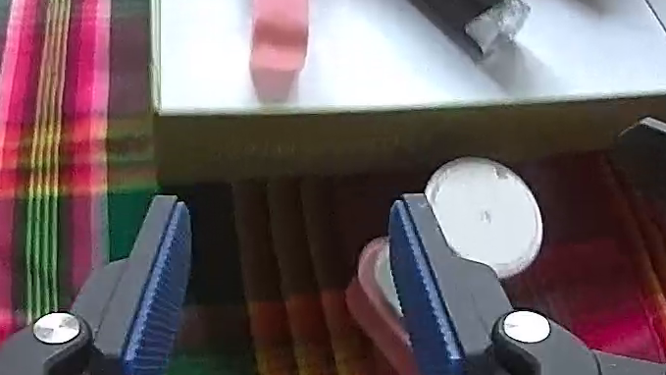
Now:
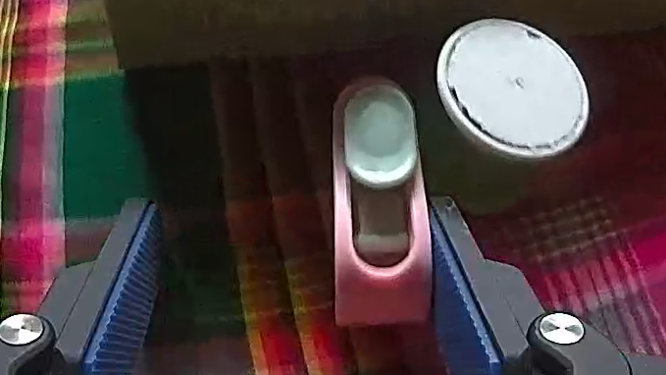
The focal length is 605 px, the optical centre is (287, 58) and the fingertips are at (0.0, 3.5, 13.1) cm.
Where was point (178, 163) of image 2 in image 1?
[206, 263]
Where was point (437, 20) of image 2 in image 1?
[425, 155]
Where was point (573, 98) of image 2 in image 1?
[530, 228]
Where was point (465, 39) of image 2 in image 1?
[446, 178]
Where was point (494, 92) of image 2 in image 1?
[467, 223]
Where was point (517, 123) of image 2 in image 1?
[484, 247]
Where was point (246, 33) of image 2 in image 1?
[265, 162]
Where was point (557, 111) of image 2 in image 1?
[517, 237]
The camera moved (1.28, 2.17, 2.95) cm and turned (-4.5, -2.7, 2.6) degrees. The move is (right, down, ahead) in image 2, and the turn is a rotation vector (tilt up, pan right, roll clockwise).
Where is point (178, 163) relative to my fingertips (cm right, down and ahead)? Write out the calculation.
In image 1: (206, 263)
Lens distortion: small
Without the rotation = (206, 263) rotated by (4.5, 2.7, -2.6) degrees = (244, 213)
Shift in x = 244 - 178 = 66 px
Pixels from centre = 244 - 287 = -43 px
Depth = (focal length * move right - pixels from centre * move ahead) / shift = (605 * 1.28 - (-43) * 2.95) / 66 = (774.4 - (-126.85)) / 66 = 901.25 / 66 = 13.7 cm
Right of the camera = (x - centre x) * depth / focal length = (178 - 287) * 13.7 / 605 = -2.5 cm
Down from the camera = (y - centre y) * depth / focal length = (163 - 58) * 13.7 / 605 = 2.4 cm
Offset = (right, down, depth) - fingertips = (-2.5, 2.4, 13.7) - (0.0, 3.5, 13.1) = (-2.5, -1.1, 0.6) cm
Would the fingertips close on that exact spot? maybe
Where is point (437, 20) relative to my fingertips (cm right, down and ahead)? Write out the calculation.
In image 1: (425, 155)
Lens distortion: small
Without the rotation = (425, 155) rotated by (4.5, 2.7, -2.6) degrees = (457, 101)
Shift in y = 101 - 20 = 81 px
Pixels from centre = 101 - 58 = 43 px
Depth = (focal length * move down - pixels from centre * move ahead) / shift = (605 * 2.17 - 43 * 2.95) / 81 = (1312.85 - 126.85) / 81 = 1186 / 81 = 14.6 cm
Right of the camera = (x - centre x) * depth / focal length = (437 - 287) * 14.6 / 605 = 3.6 cm
Down from the camera = (y - centre y) * depth / focal length = (20 - 58) * 14.6 / 605 = -0.9 cm
Offset = (right, down, depth) - fingertips = (3.6, -0.9, 14.6) - (0.0, 3.5, 13.1) = (3.6, -4.4, 1.5) cm
Would the fingertips close on that exact spot? no
